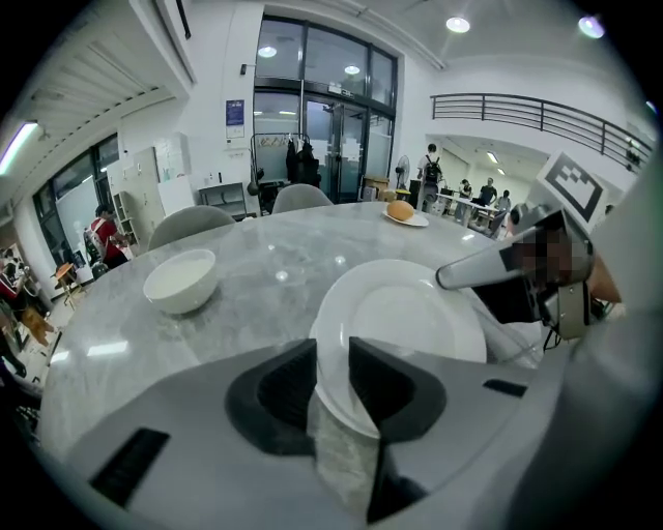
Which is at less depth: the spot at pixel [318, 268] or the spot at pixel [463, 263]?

spot at pixel [463, 263]

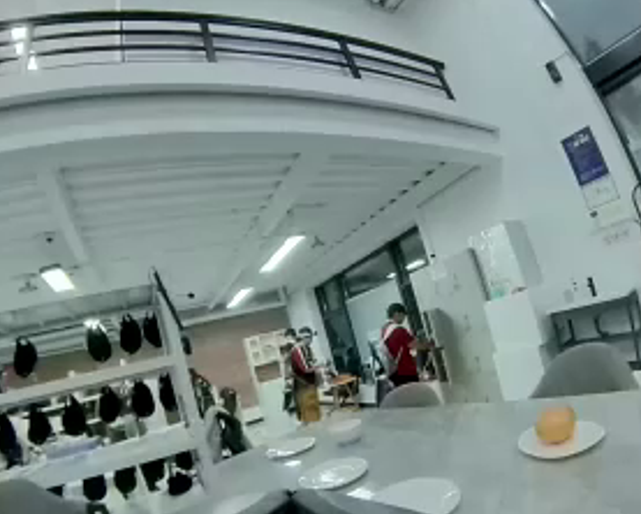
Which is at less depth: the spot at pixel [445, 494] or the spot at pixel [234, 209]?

spot at pixel [445, 494]

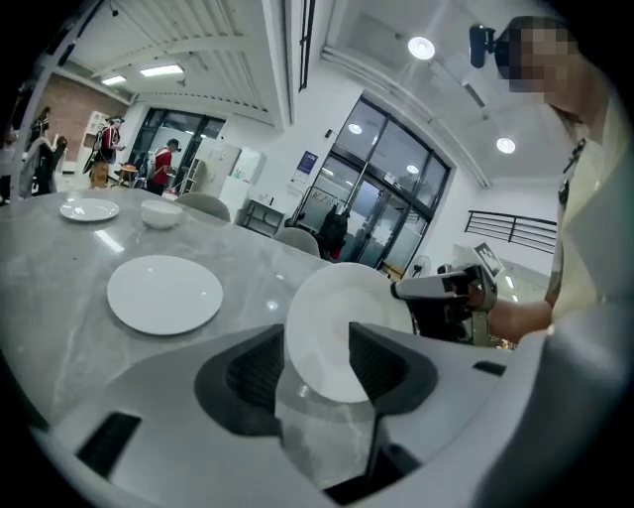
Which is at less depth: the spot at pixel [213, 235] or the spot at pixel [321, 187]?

spot at pixel [213, 235]

